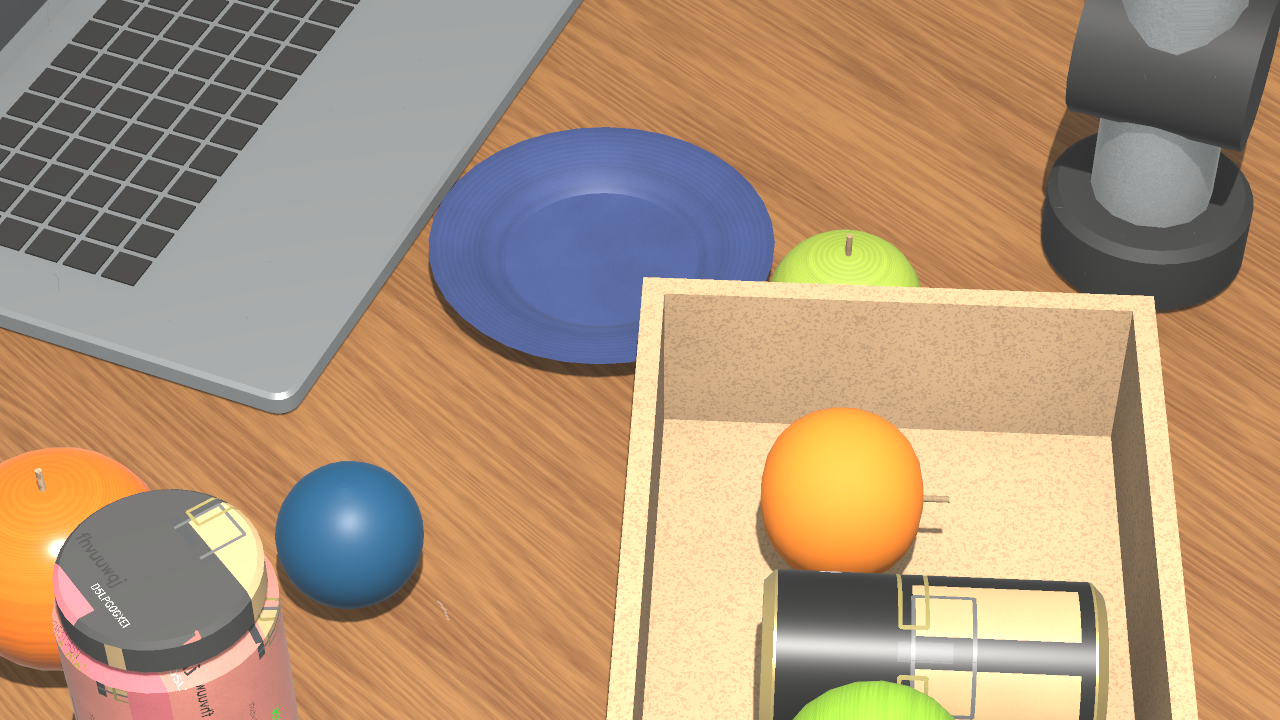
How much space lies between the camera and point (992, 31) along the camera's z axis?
130.1cm

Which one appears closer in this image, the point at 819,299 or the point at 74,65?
the point at 819,299

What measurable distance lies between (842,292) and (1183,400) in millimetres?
164

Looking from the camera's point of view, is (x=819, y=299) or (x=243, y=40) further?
(x=243, y=40)

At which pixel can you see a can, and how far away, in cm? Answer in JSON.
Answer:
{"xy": [937, 642], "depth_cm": 95.8}

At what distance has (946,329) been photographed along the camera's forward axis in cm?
107.5

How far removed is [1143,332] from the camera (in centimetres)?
105.3

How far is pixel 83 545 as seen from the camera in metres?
0.883

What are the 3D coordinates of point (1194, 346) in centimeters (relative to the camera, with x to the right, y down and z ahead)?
(23.4, -0.6, 115.3)

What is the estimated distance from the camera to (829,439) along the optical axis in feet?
3.354

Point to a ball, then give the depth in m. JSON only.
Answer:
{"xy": [349, 535], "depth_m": 1.016}

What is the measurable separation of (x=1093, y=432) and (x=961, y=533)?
7.8 centimetres

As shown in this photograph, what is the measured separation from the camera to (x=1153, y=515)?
3.241 feet

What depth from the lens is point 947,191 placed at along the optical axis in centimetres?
122.2

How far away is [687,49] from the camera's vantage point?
4.242ft

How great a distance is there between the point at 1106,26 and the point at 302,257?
35.4 centimetres

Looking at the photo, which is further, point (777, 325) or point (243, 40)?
point (243, 40)

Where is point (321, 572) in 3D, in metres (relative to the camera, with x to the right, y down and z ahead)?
(-0.119, 0.079, 1.020)

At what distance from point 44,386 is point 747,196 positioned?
1.027 ft
